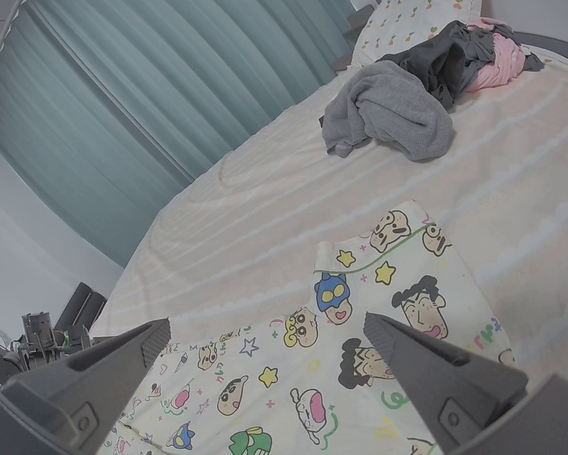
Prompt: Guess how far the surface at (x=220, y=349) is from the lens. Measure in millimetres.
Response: Roughly 254 mm from the viewpoint.

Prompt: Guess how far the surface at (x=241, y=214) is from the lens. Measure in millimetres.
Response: Roughly 500 mm from the viewpoint.

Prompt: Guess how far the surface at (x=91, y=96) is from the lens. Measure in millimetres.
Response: Roughly 966 mm from the viewpoint.

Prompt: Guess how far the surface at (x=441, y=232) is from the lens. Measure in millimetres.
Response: Roughly 183 mm from the viewpoint.

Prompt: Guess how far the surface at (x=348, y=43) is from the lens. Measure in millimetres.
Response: Roughly 1097 mm from the viewpoint.

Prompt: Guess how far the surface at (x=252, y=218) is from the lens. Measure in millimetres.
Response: Roughly 454 mm from the viewpoint.

